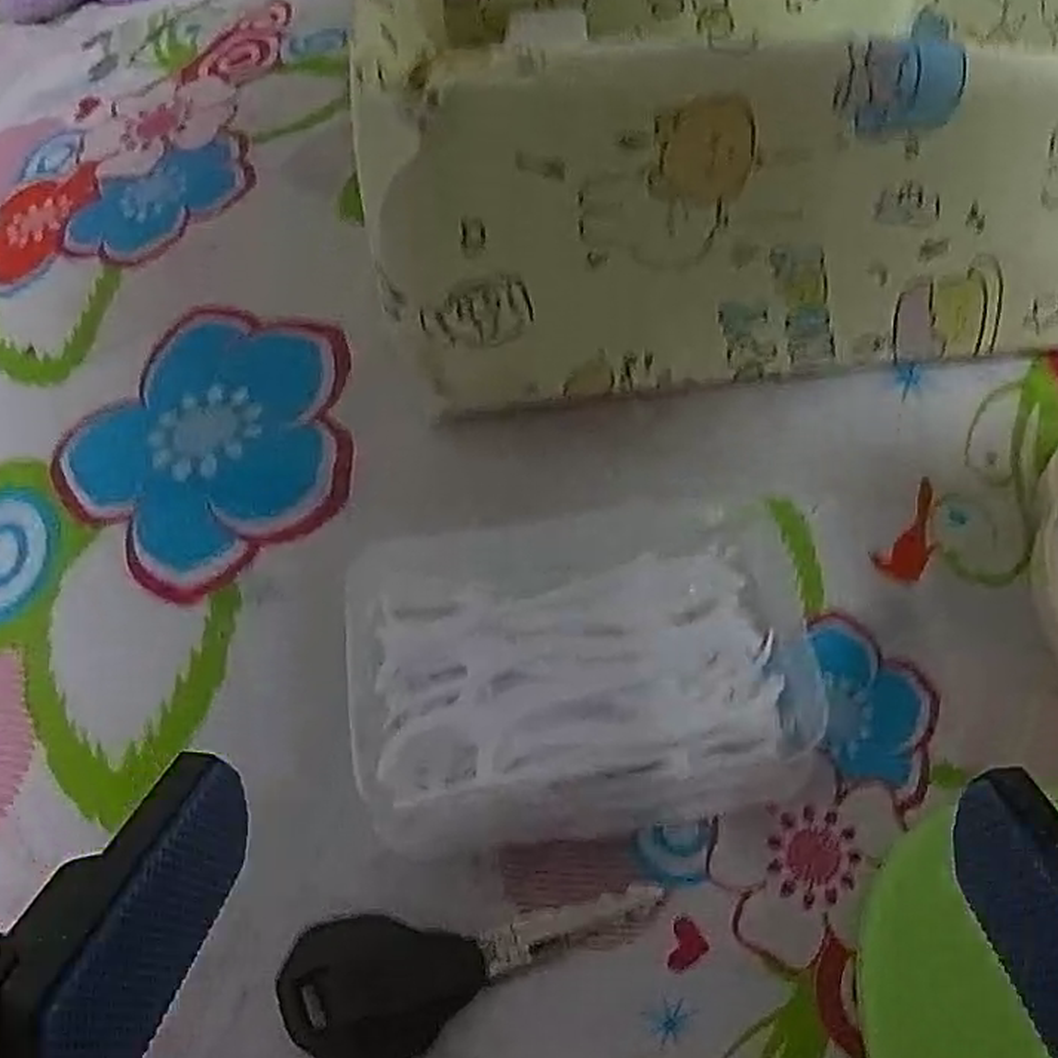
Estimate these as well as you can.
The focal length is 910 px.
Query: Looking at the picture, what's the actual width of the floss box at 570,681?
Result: approximately 0.094 meters
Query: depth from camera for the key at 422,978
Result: approximately 0.147 meters
